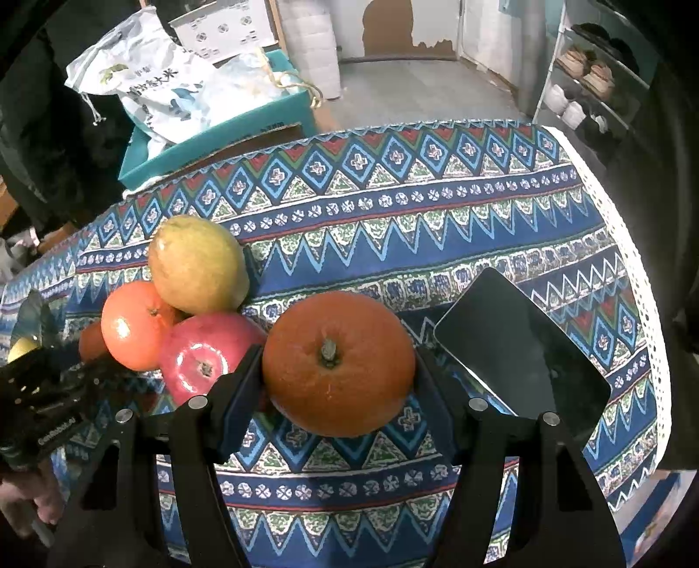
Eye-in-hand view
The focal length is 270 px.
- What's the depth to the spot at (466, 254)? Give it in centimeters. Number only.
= 19.0
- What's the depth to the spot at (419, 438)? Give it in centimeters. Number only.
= 14.4
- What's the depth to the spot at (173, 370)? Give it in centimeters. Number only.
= 12.0
